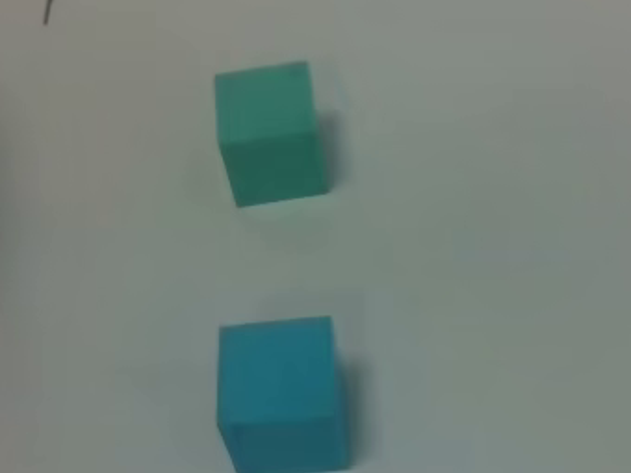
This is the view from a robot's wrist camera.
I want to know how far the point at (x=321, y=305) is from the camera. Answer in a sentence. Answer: The depth is 0.446 m.
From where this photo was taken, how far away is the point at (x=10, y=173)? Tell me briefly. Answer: 0.516 m from the camera.
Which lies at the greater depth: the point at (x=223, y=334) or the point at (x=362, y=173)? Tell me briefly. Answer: Probably the point at (x=362, y=173).
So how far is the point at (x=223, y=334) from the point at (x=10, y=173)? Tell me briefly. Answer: 0.179 m
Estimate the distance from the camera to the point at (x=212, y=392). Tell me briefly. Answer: Close to 0.420 m.
